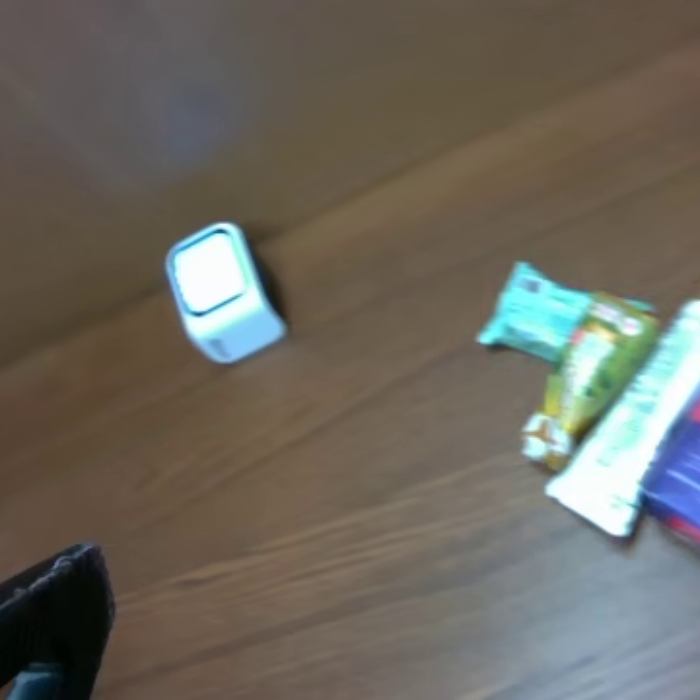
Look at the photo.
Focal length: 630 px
the white barcode scanner at (x=234, y=323) physical width:
3.8 in
max dimension of the white barcode scanner at (x=234, y=323):
5.6 in
greater camera distance (the teal wipes packet at (x=541, y=308), the white barcode scanner at (x=234, y=323)):
the white barcode scanner
